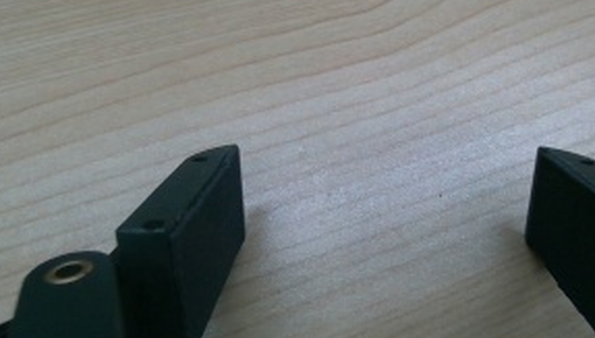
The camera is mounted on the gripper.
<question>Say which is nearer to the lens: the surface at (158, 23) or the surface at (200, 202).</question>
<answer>the surface at (200, 202)</answer>
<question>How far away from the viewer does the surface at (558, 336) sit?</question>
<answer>94mm</answer>
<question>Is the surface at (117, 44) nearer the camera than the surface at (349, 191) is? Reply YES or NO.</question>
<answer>NO</answer>
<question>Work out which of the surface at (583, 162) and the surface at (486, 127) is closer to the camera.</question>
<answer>the surface at (583, 162)</answer>
